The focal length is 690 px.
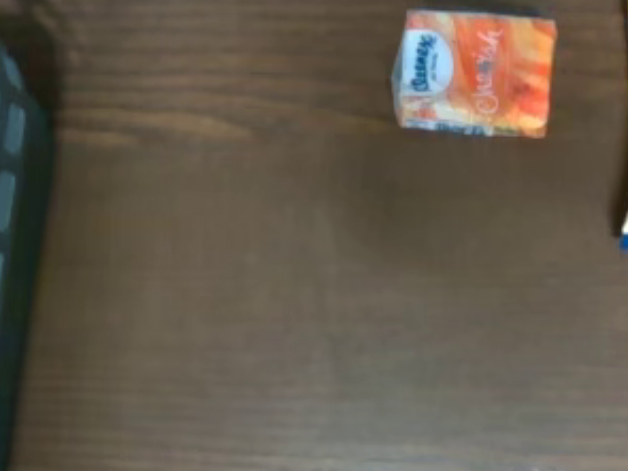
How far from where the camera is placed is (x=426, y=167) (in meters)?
0.35

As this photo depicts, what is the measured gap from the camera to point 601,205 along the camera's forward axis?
327 mm

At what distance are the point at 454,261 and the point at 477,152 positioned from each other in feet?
0.18

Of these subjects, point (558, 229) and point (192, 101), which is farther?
point (192, 101)

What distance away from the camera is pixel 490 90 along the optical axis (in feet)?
1.05

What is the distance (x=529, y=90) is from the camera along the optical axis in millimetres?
316

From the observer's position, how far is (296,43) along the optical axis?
37.2cm

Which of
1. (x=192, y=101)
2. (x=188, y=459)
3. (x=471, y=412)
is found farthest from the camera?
(x=192, y=101)

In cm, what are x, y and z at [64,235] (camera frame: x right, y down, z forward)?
(-12.5, 0.1, 37.5)

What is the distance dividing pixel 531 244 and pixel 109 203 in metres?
0.21

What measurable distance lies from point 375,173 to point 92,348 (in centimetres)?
16.7

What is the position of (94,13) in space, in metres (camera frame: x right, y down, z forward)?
(-0.114, -0.117, 0.395)

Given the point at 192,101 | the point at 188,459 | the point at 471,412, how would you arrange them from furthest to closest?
the point at 192,101 > the point at 188,459 > the point at 471,412

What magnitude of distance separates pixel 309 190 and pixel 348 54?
0.07 m

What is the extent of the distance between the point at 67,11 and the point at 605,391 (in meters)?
0.34

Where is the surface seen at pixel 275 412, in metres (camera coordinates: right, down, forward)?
(-0.018, 0.087, 0.338)

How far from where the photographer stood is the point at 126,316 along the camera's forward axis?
361 mm

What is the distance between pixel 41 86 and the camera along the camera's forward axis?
1.288 feet

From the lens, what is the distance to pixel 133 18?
0.39m

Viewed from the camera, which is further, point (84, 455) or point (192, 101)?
point (192, 101)

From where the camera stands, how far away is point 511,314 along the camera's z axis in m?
0.33

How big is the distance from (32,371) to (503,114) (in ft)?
0.87

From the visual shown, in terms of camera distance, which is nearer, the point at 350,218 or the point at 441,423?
the point at 441,423
